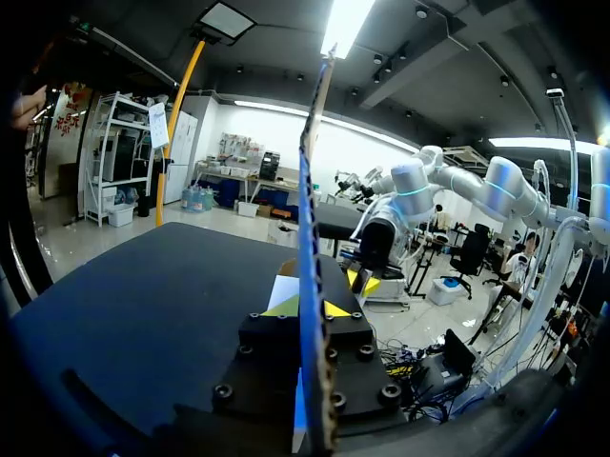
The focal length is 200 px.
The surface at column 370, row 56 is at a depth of 238 centimeters.
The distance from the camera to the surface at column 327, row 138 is 463 centimeters.
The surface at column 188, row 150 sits 372 centimeters from the camera.
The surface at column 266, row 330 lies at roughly 7 centimeters from the camera.
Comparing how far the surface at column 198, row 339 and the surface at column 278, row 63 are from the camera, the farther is the surface at column 278, row 63.
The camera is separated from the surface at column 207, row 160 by 424 centimeters.
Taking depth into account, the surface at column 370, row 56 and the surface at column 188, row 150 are 411 centimeters apart.
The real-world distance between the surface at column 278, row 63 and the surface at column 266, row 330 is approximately 466 centimeters.
